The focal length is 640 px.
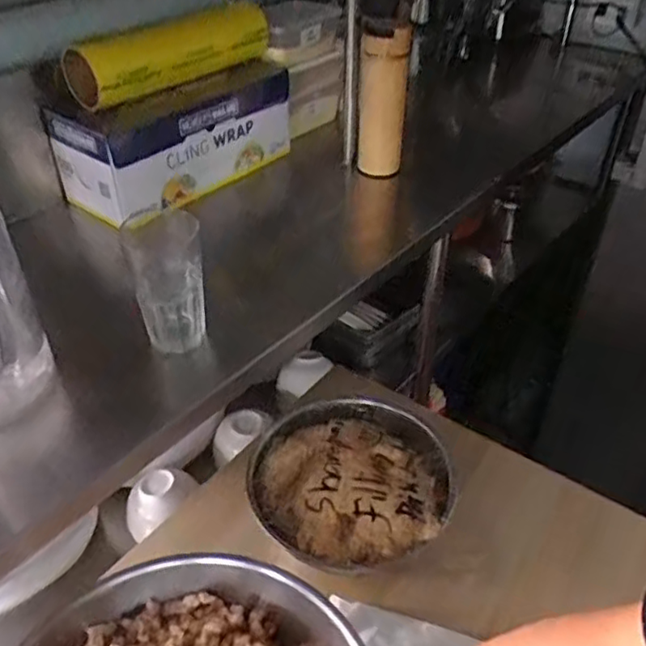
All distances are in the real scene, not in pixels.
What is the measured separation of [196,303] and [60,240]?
457 mm

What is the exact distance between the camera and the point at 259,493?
26.06 inches

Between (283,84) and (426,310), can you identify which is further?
(426,310)

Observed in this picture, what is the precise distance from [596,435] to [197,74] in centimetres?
107.9

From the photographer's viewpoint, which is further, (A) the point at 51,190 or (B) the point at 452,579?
(A) the point at 51,190

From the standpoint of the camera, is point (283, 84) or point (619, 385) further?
point (619, 385)

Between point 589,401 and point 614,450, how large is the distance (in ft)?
0.591

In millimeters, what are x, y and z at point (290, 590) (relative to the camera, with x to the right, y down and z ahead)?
(-29, 233, 553)

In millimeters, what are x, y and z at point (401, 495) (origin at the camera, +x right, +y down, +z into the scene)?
(79, 173, 641)

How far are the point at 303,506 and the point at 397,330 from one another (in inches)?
20.96

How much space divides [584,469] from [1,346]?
4.221 ft

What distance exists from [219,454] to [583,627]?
0.673 metres

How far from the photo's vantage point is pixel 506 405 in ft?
4.608

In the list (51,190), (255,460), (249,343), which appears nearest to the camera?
(255,460)

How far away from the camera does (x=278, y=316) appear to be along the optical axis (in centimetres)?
106.8

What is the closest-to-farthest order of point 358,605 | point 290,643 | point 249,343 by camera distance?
point 290,643 → point 358,605 → point 249,343

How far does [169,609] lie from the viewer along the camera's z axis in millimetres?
572

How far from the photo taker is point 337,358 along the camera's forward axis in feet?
3.588

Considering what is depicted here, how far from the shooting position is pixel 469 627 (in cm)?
62.6

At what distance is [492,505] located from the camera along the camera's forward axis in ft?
2.294

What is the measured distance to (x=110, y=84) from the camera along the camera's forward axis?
847 millimetres

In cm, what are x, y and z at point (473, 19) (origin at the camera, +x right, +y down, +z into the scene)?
(34.4, -69.0, 144.6)

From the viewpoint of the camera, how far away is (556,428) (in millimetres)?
1396
